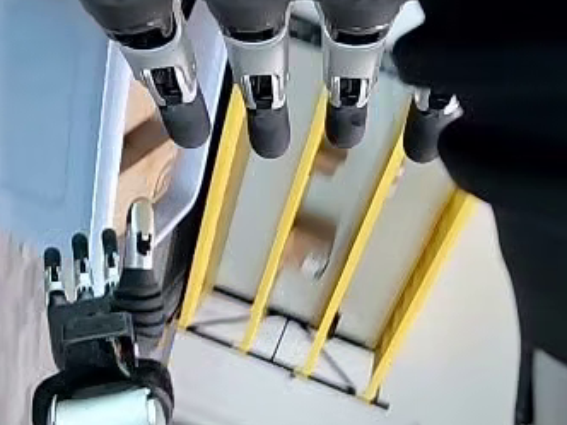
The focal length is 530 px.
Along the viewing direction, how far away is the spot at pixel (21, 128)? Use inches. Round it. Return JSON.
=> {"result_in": 24}
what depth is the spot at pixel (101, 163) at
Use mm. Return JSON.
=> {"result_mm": 576}
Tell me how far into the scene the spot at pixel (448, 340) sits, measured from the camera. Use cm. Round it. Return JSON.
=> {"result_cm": 233}
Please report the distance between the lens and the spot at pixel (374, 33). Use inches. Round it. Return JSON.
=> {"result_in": 5}
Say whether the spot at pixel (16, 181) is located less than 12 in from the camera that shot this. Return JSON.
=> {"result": false}
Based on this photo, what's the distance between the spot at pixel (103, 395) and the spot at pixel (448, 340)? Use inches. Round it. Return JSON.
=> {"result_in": 87}
